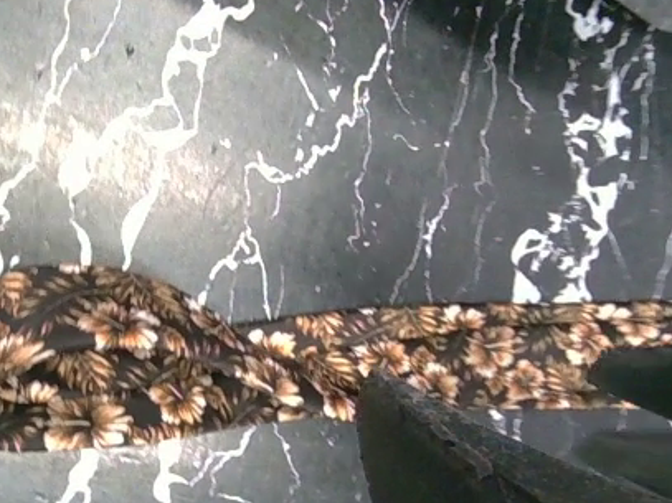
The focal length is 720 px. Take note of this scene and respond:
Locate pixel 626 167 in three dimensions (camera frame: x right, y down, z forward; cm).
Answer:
(14.0, -4.1, 39.7)

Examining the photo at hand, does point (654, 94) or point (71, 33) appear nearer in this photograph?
point (71, 33)

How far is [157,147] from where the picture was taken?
25.5 centimetres

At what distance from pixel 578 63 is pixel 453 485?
0.311 metres

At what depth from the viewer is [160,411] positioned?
9.68 inches

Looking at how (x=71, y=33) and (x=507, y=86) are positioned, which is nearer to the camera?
(x=71, y=33)

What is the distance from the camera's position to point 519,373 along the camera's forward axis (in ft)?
1.134

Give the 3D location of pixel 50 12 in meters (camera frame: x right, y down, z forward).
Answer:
(-0.096, -0.081, 0.231)

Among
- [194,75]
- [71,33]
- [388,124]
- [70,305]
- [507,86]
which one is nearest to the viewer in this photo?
[70,305]

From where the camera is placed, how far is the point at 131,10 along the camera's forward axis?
247 millimetres

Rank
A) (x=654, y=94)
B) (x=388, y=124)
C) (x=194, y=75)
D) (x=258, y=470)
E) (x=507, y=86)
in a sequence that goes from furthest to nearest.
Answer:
1. (x=654, y=94)
2. (x=507, y=86)
3. (x=388, y=124)
4. (x=258, y=470)
5. (x=194, y=75)

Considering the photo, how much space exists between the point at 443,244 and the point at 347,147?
0.217ft

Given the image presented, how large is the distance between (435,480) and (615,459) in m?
0.152

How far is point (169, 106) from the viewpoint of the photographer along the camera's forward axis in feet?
0.842

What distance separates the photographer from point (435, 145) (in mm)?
327

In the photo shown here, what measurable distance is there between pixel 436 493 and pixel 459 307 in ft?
0.764

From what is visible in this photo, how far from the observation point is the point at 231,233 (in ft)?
0.898

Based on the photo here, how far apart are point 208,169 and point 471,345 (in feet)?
0.474

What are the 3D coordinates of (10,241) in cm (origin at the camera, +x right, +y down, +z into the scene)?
(-10.9, -0.4, 22.6)

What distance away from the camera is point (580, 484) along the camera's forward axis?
93mm

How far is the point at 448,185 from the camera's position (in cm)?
33.3

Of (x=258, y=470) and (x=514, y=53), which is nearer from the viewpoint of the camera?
(x=258, y=470)
